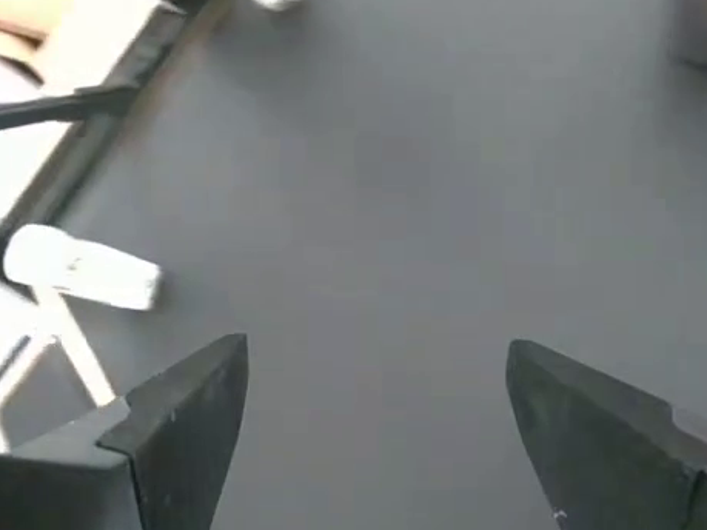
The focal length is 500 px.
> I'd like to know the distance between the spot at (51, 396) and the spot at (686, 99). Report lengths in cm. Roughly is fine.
56 cm
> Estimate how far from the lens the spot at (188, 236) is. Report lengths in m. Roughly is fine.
0.45 m
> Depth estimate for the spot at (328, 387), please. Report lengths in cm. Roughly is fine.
35 cm
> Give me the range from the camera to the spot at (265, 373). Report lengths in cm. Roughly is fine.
37 cm
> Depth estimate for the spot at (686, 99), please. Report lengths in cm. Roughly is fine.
30 cm
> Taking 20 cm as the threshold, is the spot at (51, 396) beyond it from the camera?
Yes
